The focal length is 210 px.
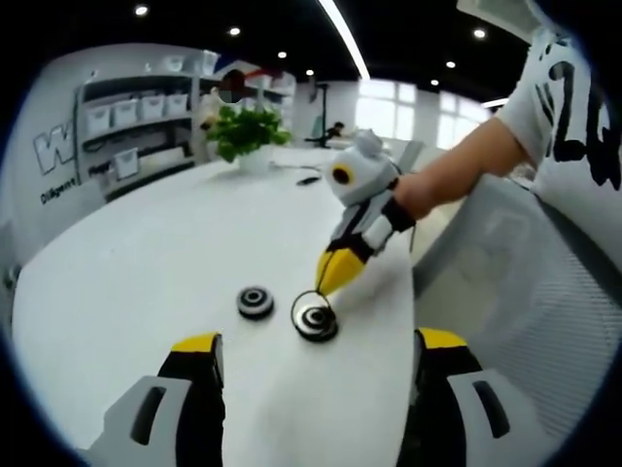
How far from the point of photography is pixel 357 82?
379.1cm

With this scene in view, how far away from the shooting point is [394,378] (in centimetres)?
15.7

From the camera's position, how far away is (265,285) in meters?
0.27

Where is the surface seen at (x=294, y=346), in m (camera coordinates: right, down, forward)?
(-0.022, 0.110, 0.191)

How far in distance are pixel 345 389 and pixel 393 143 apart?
4.67m

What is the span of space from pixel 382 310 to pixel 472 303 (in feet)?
0.38

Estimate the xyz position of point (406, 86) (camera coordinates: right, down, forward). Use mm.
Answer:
(2109, -3582, 3496)

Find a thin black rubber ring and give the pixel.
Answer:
(293,309)

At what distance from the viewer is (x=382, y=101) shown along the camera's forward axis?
151.05 inches

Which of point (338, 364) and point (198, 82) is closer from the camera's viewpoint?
point (338, 364)

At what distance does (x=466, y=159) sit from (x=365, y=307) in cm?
25.3

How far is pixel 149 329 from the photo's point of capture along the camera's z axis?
0.17 metres

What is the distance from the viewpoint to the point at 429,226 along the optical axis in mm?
2118

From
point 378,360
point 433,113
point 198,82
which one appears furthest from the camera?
point 433,113

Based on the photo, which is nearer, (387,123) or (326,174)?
(326,174)

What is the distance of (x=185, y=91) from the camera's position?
176.5 cm

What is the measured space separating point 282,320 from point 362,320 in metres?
0.09

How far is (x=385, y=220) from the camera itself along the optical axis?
203 mm
